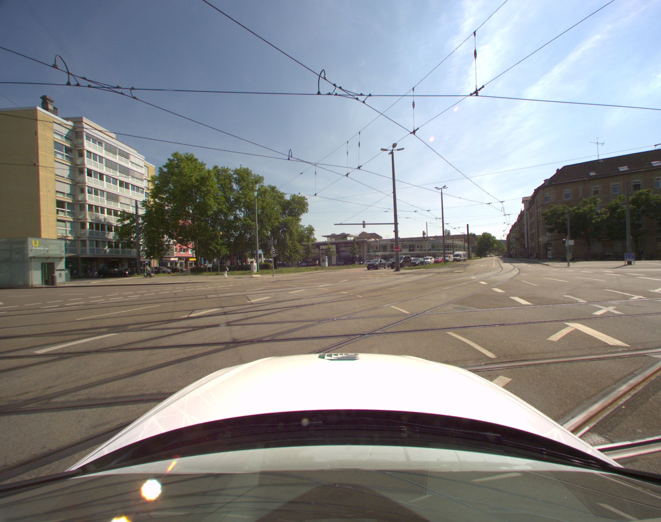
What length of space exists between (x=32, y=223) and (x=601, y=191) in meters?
92.4

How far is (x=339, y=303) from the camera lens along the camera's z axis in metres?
8.89

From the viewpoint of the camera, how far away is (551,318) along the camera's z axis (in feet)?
19.1

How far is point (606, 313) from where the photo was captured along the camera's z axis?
19.9 feet

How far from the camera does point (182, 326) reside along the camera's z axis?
640 centimetres

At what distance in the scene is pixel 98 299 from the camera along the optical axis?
40.8 feet

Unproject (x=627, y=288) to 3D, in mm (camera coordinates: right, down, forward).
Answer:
(11487, 1140, 9704)

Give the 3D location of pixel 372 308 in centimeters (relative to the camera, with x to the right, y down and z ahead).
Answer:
(119, 152, 786)

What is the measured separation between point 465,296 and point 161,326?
32.8 feet

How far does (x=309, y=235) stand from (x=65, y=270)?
3932 centimetres

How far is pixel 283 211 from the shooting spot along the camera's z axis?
55.1 meters

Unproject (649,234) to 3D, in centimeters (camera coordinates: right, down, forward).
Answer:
(5552, -443, 4362)

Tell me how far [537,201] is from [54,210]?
93.1 metres

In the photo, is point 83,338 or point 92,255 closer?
point 83,338

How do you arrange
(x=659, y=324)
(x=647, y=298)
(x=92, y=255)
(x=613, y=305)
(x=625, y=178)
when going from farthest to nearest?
1. (x=625, y=178)
2. (x=92, y=255)
3. (x=647, y=298)
4. (x=613, y=305)
5. (x=659, y=324)

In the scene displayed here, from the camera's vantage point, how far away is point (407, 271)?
26.6m

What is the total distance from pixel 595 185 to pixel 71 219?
3547 inches

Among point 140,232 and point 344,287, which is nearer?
point 344,287

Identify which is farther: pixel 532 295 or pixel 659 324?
pixel 532 295

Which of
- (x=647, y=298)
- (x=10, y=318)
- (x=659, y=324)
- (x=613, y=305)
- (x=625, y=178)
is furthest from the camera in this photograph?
(x=625, y=178)

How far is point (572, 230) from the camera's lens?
44675mm

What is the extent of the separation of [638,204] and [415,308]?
5822cm

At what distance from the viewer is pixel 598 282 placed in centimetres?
1170
